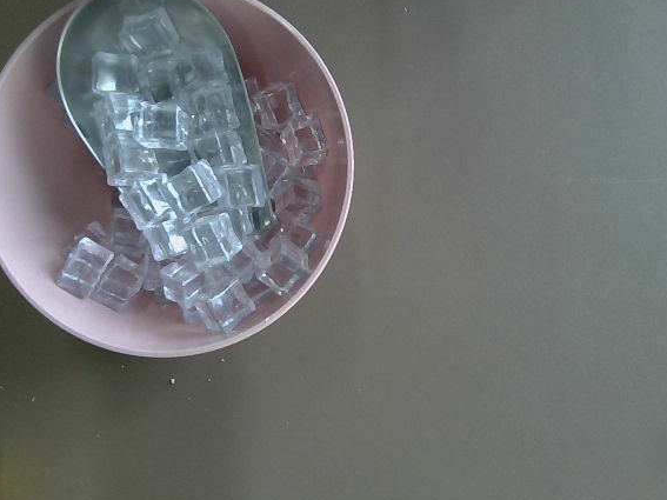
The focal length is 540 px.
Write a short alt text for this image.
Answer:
Pink bowl of clear cubes with metal scoop
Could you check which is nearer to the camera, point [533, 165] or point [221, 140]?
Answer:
That's point [221, 140].
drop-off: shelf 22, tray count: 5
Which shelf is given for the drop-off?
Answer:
Shelf 22
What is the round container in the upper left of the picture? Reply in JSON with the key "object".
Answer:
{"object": "bowl"}
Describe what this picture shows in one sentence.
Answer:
A pink bowl holding clear ice-like cubes and a metal scoop sits on a plain grayish-brown surface.
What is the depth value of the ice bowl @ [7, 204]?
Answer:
The ice bowl @ [7, 204] sits about 29.5 cm away.
